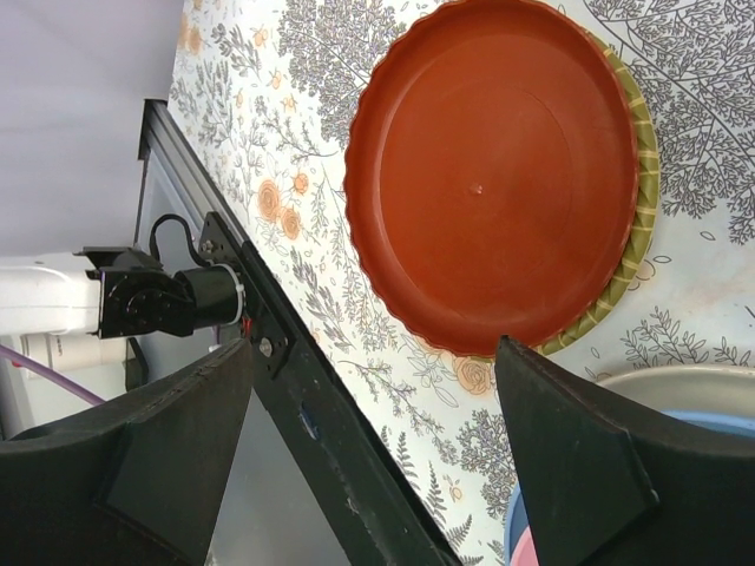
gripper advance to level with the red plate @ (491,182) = 11.5 cm.
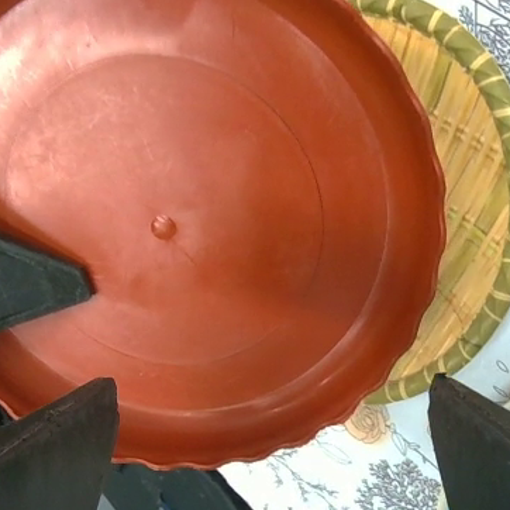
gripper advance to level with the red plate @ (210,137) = 6.9 cm.
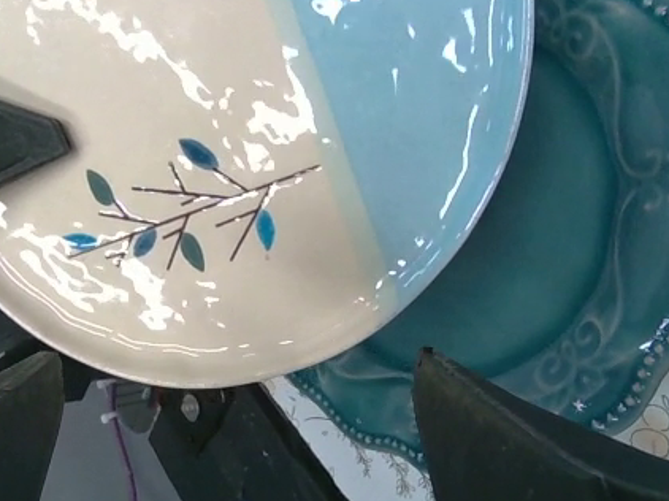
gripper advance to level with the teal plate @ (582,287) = 5.3 cm.
